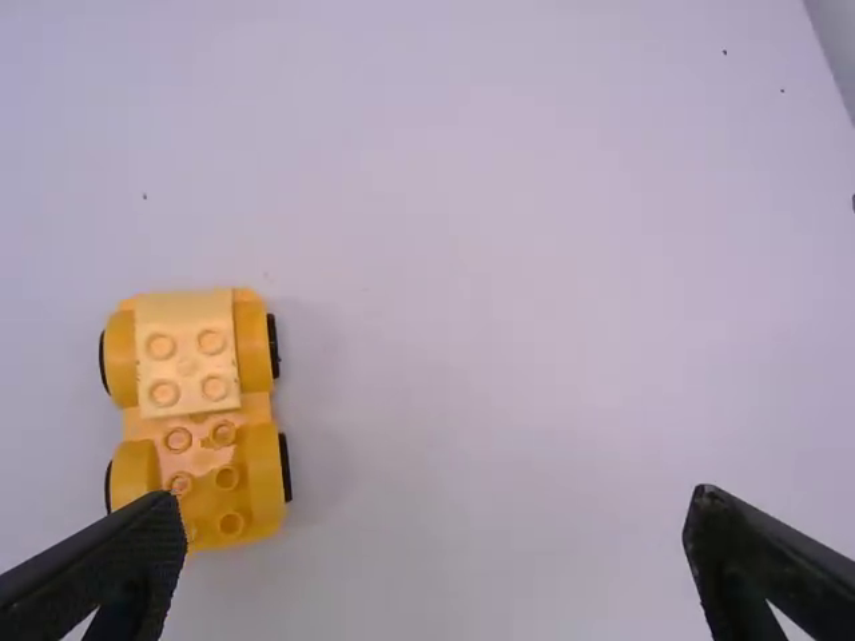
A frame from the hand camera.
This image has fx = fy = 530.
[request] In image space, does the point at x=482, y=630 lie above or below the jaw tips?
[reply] below
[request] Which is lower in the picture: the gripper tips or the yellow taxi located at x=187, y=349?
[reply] the gripper tips
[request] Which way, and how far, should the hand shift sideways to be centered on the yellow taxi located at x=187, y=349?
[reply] 84mm left
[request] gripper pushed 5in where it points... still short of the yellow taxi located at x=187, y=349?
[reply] no
